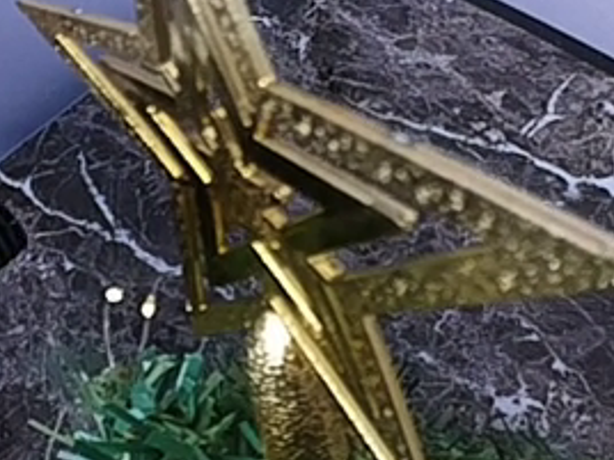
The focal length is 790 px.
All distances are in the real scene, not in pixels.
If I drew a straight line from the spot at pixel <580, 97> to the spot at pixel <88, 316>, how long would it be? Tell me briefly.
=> Around 357 millimeters, point to point.
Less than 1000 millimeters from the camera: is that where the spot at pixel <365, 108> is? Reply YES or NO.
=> YES
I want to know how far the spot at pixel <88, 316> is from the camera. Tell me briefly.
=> Close to 470 millimeters.
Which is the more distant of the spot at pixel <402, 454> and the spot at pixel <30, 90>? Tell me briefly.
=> The spot at pixel <30, 90>, I'd say.
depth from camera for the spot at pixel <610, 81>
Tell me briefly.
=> It's 516 millimeters away.
